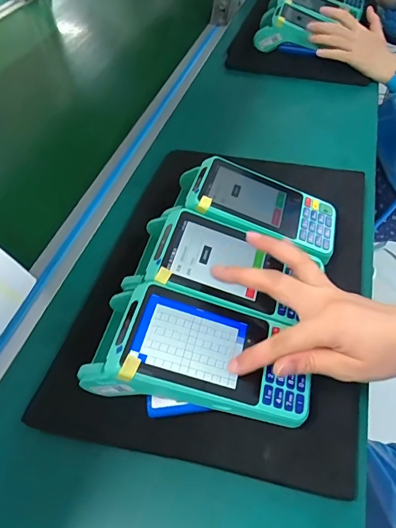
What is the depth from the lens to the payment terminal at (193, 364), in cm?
30.3
